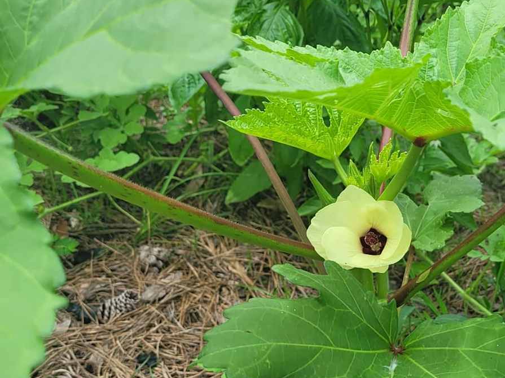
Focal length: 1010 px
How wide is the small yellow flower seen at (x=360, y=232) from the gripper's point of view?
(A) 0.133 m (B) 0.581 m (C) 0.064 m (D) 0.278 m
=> (C) 0.064 m
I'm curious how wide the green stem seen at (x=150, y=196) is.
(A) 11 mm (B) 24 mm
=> (A) 11 mm
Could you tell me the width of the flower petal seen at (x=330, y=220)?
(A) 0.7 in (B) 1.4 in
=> (B) 1.4 in
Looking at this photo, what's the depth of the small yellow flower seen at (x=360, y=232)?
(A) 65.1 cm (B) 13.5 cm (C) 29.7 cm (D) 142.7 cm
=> (A) 65.1 cm
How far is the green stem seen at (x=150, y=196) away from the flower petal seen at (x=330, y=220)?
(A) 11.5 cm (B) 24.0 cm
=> (A) 11.5 cm
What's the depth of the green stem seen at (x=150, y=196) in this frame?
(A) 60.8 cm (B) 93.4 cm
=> (A) 60.8 cm
